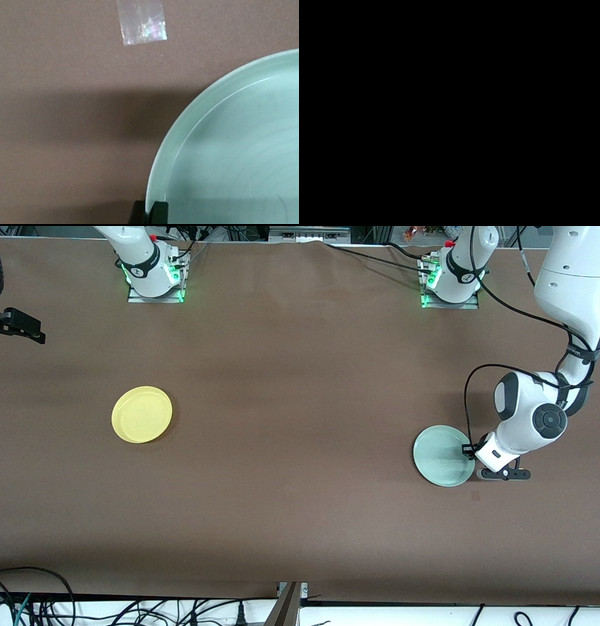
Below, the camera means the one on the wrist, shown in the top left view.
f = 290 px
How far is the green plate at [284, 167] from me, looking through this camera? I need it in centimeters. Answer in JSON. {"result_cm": 15.2}
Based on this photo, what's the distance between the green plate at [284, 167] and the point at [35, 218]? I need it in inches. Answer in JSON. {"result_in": 5.7}
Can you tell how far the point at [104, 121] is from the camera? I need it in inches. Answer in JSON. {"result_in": 6.3}
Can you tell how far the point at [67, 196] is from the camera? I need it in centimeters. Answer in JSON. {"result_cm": 16.8}
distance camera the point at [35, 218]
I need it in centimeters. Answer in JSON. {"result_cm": 17.1}
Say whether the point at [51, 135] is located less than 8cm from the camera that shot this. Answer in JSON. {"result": false}
